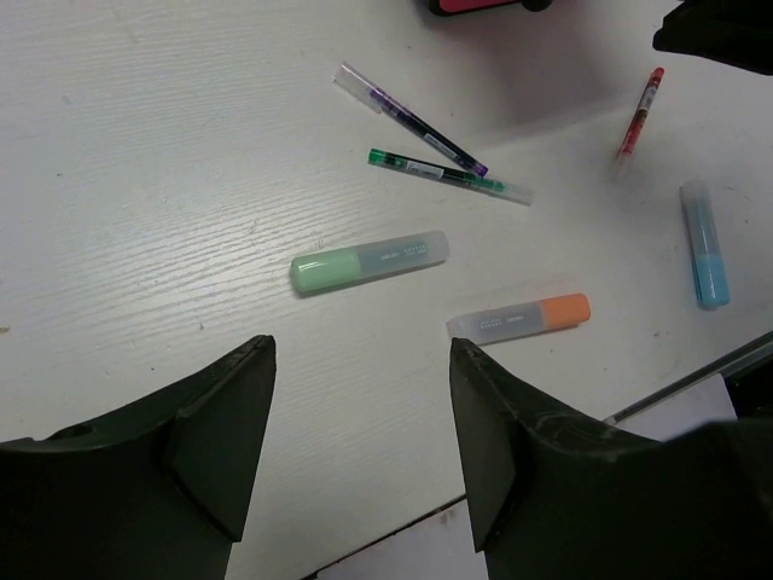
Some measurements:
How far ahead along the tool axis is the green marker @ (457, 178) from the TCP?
Approximately 22.7 centimeters.
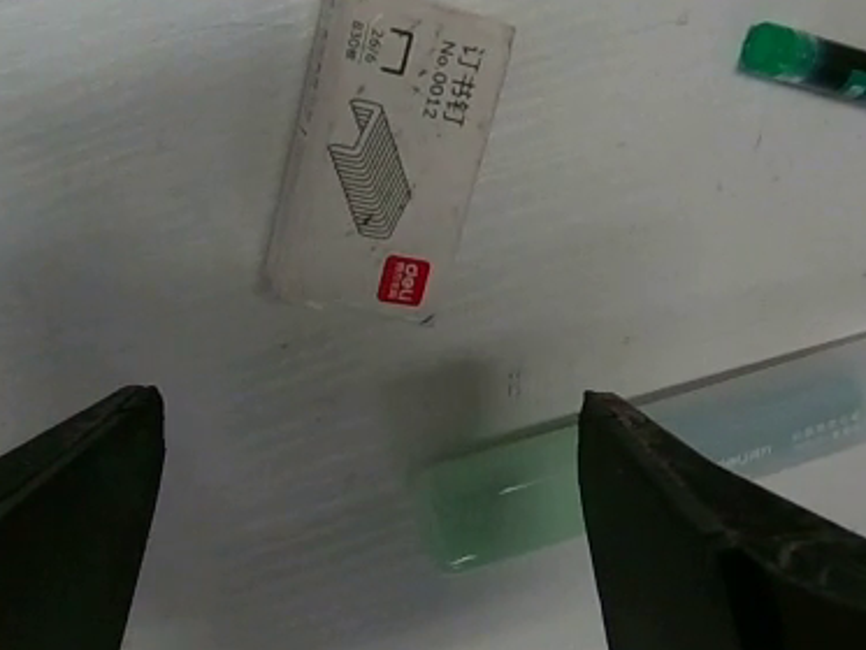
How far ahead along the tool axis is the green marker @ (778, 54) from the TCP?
Approximately 6.4 centimeters.
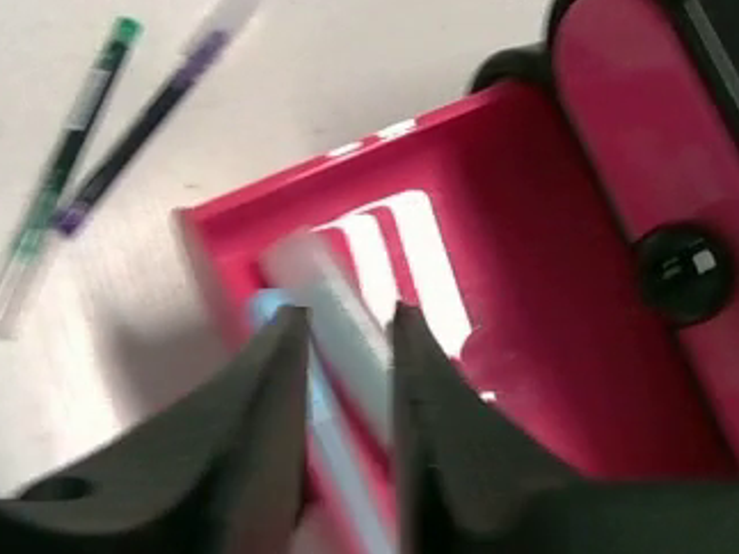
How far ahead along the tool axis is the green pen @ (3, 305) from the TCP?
Approximately 10.2 centimeters.
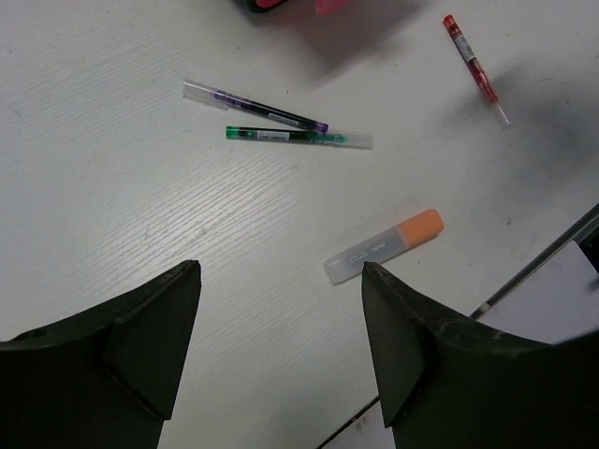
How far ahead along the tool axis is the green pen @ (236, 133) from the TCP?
Approximately 20.1 centimeters.
